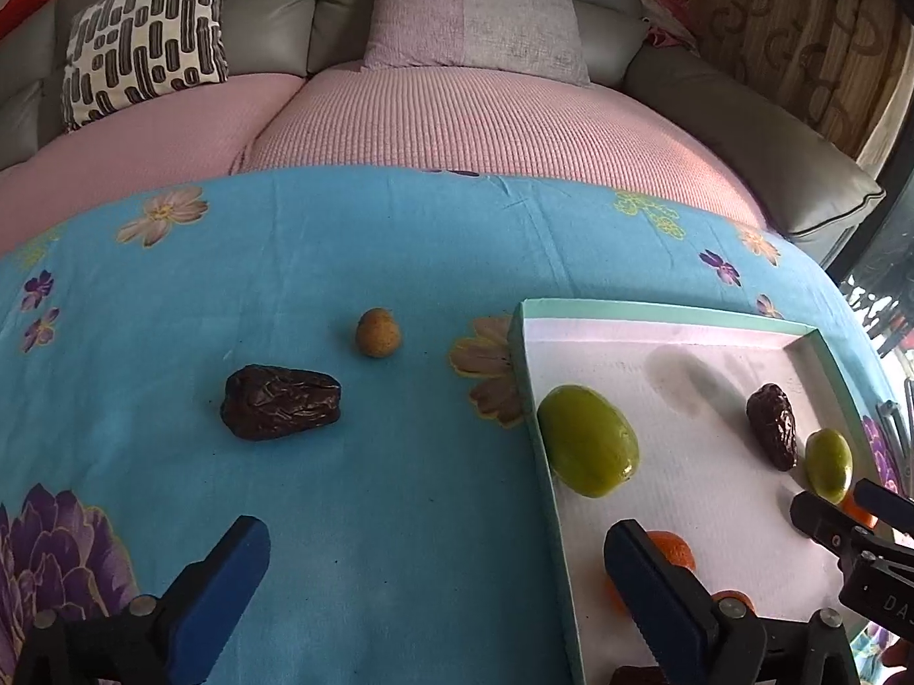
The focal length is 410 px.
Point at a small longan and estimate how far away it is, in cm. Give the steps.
Location: (377, 331)
Endpoints: (378, 307), (378, 358)
Size in pixels = 358 − 307 = 51 px
Physical size ≈ 2.5 cm
Distance from the camera = focal length × physical size / size in pixels = 410 × 2.5 / 51 = 20.1 cm
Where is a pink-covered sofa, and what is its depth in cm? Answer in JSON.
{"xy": [426, 115], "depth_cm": 37.3}
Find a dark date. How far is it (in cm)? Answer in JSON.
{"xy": [279, 400], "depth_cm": 16.2}
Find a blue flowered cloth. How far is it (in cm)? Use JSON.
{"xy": [360, 253], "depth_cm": 24.1}
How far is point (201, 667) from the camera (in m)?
0.062
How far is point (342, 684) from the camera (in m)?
0.126
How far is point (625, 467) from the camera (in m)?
0.148
